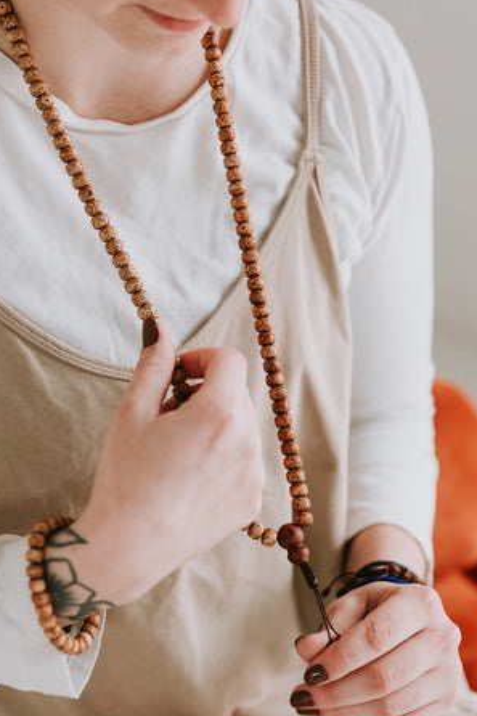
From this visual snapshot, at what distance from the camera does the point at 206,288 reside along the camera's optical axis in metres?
0.75

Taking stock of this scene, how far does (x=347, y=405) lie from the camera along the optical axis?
33.0 inches

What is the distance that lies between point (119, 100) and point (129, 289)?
158 mm

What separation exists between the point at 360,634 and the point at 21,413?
0.26m

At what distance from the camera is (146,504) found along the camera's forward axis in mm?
563

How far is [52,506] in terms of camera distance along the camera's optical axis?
71cm

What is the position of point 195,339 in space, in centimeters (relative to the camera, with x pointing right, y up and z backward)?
(-3, 1, -73)

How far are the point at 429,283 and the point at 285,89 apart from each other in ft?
0.70

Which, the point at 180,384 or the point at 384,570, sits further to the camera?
the point at 384,570

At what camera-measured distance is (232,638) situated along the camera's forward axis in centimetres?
79

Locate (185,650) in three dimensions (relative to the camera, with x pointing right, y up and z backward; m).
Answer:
(-0.04, -0.21, -0.75)

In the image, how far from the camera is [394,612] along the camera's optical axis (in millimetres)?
707

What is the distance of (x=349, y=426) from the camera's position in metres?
0.90

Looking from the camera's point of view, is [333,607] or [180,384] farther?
[333,607]

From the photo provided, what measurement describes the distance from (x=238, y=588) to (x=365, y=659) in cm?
13

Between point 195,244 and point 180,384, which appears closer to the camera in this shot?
point 180,384

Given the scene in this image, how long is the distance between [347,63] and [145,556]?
424mm

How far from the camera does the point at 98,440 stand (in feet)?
2.32

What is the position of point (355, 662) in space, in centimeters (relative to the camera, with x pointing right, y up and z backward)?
(7, -19, -68)

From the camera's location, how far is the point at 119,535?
1.87 feet

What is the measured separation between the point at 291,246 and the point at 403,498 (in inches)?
9.6
